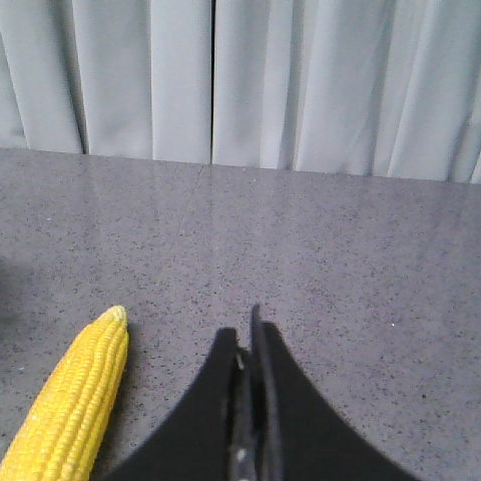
| fingertip-to-corn at <55, 445> distance | 22.6 centimetres |
